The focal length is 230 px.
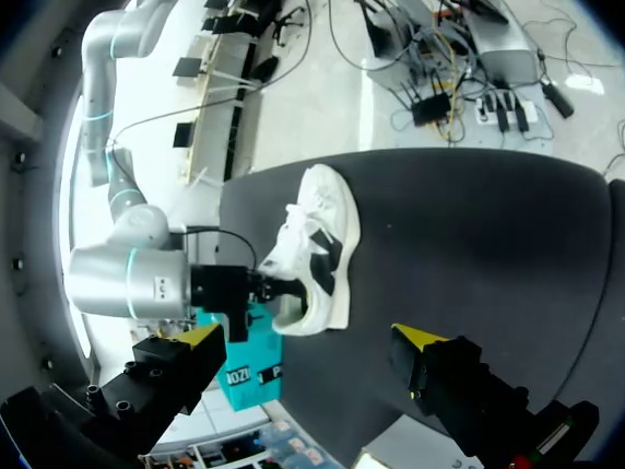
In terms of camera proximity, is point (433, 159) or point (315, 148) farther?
point (315, 148)

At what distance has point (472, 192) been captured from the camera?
222 millimetres

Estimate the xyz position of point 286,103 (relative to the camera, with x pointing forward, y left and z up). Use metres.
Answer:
(2.047, 0.250, 1.321)

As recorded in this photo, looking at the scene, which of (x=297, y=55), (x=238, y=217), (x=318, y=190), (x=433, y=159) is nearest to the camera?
(x=433, y=159)

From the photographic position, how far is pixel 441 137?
32.00 inches

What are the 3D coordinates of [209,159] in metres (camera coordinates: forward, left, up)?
(2.978, 1.483, 1.101)

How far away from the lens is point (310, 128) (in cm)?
173.0

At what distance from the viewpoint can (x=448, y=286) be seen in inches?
9.66

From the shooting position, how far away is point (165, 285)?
23.1cm

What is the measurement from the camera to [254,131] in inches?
104.49

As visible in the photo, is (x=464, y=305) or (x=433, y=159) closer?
(x=464, y=305)

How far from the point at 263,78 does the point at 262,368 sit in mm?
3035

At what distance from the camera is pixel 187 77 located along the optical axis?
2.150 metres

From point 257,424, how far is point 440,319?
323.7 cm

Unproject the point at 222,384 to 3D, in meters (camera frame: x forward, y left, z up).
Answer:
(0.596, 0.293, -0.487)

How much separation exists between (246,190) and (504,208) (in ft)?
2.371

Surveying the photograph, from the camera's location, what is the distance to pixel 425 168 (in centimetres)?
27.3

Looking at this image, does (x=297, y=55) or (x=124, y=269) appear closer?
(x=124, y=269)

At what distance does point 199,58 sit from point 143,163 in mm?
1702

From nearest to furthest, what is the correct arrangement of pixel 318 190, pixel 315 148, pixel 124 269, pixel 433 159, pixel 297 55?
pixel 124 269 → pixel 433 159 → pixel 318 190 → pixel 315 148 → pixel 297 55

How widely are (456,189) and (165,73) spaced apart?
3809 millimetres

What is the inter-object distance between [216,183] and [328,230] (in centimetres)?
301.7

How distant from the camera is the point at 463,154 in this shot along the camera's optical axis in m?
0.228
